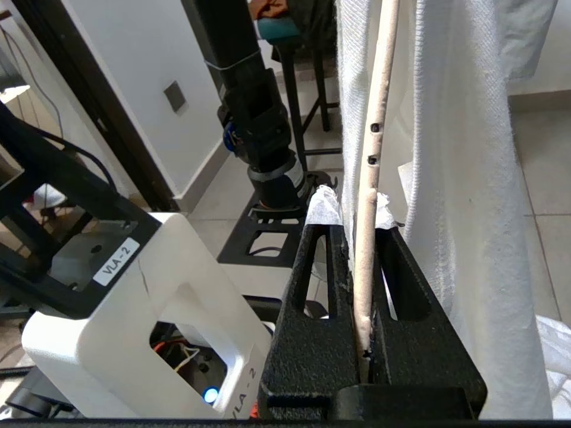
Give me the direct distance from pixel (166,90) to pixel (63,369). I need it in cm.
Around 141.3 cm.
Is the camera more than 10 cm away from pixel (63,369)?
Yes.
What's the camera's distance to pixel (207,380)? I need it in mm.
Around 493 mm.
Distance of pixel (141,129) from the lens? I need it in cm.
Around 141.6 cm.
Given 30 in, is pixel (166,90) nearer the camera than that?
No.
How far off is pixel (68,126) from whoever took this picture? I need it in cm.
Around 137.2 cm.
